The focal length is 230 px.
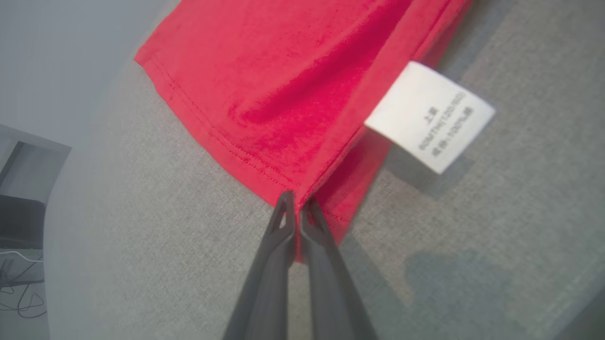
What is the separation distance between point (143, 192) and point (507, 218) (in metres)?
0.233

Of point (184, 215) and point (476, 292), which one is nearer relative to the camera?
point (476, 292)

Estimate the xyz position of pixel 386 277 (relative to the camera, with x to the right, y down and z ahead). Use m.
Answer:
(0.039, 0.052, 0.105)

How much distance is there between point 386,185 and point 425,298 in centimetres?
5.2

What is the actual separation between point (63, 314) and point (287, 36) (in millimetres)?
321

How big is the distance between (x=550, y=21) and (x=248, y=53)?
0.163 meters

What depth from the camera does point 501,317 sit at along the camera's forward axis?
0.091m

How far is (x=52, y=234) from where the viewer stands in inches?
10.29

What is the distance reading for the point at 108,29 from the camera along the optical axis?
0.468 metres

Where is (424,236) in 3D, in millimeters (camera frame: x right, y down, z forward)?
(56, 33, 104)

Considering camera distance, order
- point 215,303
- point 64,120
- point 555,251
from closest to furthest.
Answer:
point 555,251
point 215,303
point 64,120

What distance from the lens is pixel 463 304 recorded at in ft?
0.313

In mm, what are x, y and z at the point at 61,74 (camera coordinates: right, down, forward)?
(-502, -188, 460)

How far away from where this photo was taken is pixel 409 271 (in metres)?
0.103

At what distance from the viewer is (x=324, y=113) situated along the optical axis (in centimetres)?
12.3

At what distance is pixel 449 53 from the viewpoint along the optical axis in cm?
11.3

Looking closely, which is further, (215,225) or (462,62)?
(215,225)

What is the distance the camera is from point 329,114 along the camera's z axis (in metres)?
0.122

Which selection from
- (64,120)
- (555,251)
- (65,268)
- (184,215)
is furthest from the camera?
(64,120)

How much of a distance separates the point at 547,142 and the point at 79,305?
0.348 m

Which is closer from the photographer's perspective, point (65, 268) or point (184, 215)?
point (184, 215)

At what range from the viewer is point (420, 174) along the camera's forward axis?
0.108 meters
